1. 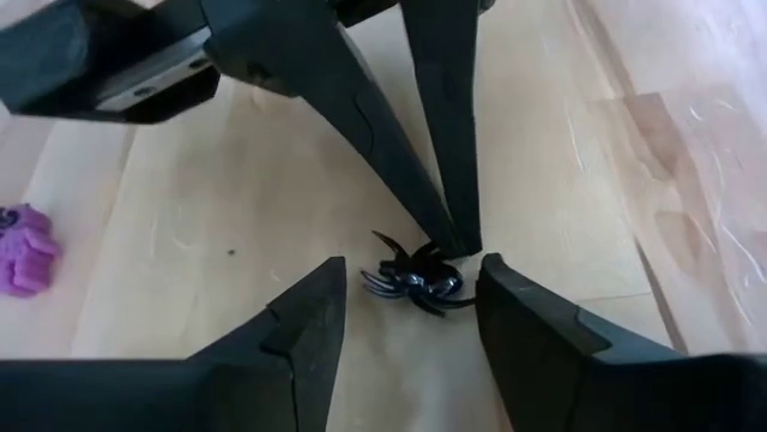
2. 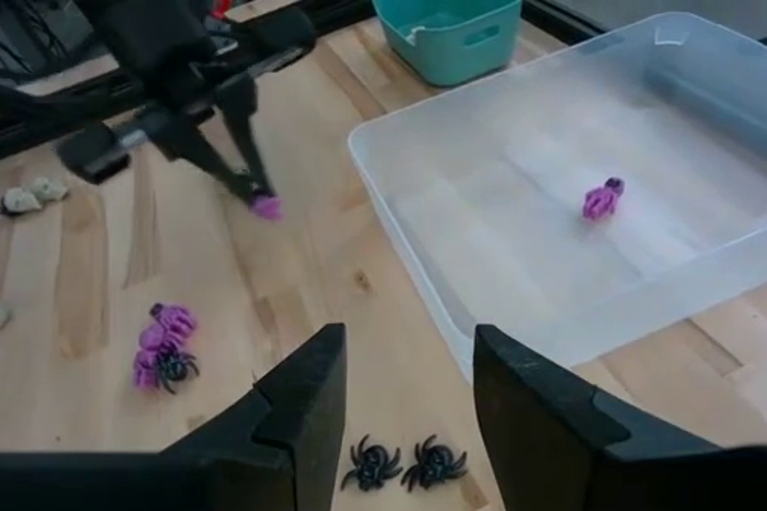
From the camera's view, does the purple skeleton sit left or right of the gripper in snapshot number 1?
left

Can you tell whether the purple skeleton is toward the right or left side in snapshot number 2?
right

